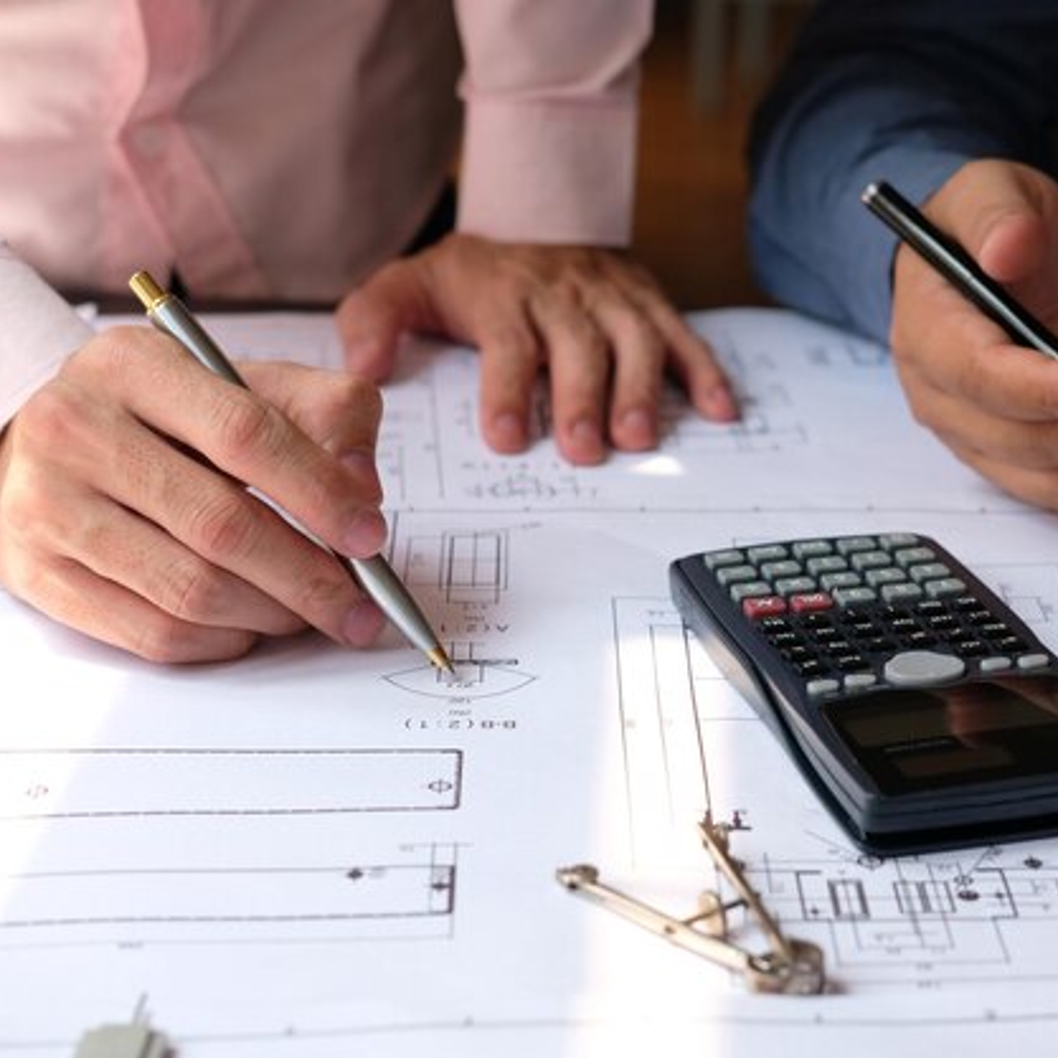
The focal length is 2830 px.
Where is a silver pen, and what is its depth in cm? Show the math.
Position in the image: (359, 567)
Endpoints: (140, 272), (450, 668)
Size in pixels = √((450 - 140)² + (668 - 272)²) = 503 px
Physical size ≈ 14.2 cm
Depth = focal length × physical size / size in pixels = 2830 × 14.2 / 503 = 79.9 cm
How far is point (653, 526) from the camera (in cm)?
89.0
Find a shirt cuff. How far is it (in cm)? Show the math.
Position in the image: (549, 173)
Endpoints: (463, 173), (635, 171)
Size in pixels = √((635 - 463)² + (173 - 171)²) = 172 px
Physical size ≈ 6.7 cm
Depth = focal length × physical size / size in pixels = 2830 × 6.7 / 172 = 110.2 cm
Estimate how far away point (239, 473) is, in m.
0.786
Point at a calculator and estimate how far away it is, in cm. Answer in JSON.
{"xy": [914, 696], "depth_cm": 75.5}
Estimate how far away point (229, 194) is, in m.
1.108
